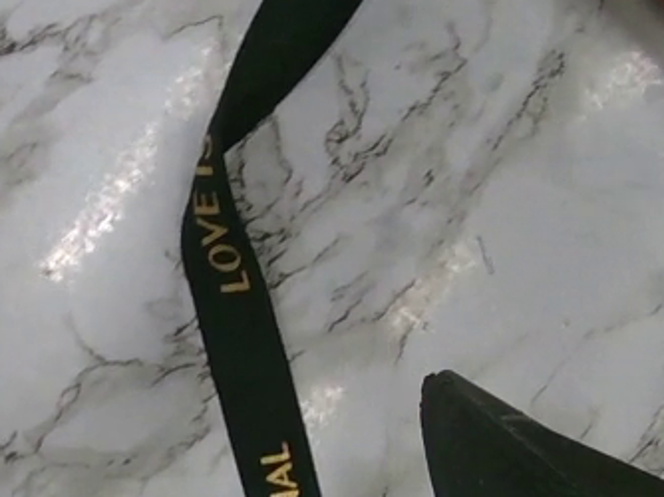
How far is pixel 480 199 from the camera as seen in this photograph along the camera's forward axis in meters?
0.235

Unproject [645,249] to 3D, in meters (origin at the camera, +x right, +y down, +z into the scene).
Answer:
(0.091, 0.001, 0.240)

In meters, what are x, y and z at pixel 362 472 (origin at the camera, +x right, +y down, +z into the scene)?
(0.010, 0.073, 0.252)

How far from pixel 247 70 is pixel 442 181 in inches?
2.55

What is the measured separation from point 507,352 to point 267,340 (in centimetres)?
7.4

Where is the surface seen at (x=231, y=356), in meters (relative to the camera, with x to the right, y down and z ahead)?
(-0.032, 0.034, 0.240)

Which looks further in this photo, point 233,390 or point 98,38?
point 233,390

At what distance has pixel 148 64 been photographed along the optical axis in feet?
0.729

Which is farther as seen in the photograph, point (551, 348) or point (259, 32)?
point (551, 348)

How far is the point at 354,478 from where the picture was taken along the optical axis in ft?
0.829

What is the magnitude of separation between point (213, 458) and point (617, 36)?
0.567 ft

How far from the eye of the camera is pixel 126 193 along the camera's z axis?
0.753 feet

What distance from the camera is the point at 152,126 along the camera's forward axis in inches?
8.89

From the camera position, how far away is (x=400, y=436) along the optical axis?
9.84 inches

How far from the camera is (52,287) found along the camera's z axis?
0.234 meters

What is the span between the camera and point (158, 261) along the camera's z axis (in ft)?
0.769

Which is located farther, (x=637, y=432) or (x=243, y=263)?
(x=637, y=432)

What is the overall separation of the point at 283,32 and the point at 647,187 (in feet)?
0.372

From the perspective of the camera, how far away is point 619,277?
0.793 feet

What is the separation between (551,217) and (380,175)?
0.169 ft

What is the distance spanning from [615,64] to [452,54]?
45 millimetres
